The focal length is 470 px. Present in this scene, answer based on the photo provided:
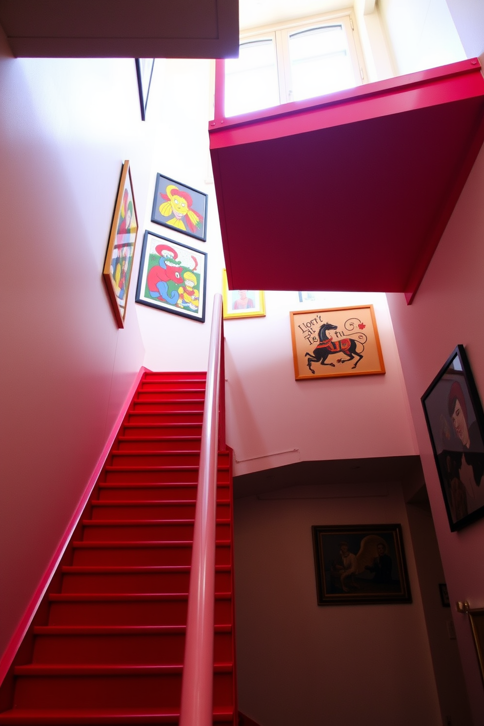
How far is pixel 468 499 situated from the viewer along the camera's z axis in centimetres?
251

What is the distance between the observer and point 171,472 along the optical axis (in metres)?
3.29

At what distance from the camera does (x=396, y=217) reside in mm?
2754

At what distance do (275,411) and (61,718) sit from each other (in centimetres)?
304

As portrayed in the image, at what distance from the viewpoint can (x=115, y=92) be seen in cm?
378

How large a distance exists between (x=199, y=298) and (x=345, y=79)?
10.2 ft

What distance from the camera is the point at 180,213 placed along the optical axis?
5973mm

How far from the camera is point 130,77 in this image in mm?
4309

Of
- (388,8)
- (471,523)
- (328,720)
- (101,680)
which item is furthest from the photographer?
(328,720)

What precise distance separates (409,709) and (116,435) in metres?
3.22

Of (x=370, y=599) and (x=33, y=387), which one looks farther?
(x=370, y=599)

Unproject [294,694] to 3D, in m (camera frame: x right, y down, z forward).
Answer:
(0.44, 2.78, 3.96)

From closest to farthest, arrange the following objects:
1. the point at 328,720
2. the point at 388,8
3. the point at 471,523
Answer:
1. the point at 471,523
2. the point at 388,8
3. the point at 328,720

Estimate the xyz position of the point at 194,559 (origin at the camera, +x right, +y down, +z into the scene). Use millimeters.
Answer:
(-115, 478, 1146)

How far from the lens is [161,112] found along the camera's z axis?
21.1 ft

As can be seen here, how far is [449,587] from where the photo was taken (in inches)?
114

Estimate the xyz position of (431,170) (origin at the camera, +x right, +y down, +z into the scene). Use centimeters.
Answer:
(98, -100, 244)

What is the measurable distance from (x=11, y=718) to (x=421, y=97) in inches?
121

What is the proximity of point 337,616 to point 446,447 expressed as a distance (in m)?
2.27

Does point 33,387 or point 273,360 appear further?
point 273,360

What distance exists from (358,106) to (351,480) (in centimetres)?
343

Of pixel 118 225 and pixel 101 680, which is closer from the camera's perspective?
pixel 101 680

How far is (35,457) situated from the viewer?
216cm
